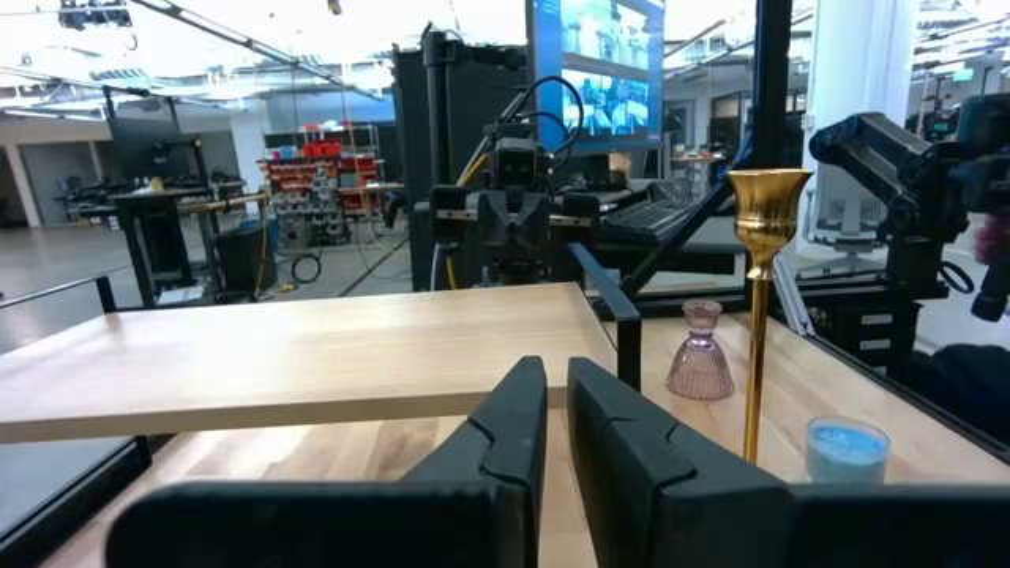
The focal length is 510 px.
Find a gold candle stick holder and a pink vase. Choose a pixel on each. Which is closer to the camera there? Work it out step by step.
Gold candle stick holder: pixel (766, 188), depth ≈ 23.6 cm
Pink vase: pixel (699, 379), depth ≈ 59.8 cm
Comparison: 23.6 < 59.8
Closer to the camera: gold candle stick holder
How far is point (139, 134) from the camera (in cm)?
353.6
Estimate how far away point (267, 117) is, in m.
4.260
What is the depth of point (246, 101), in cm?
417.3
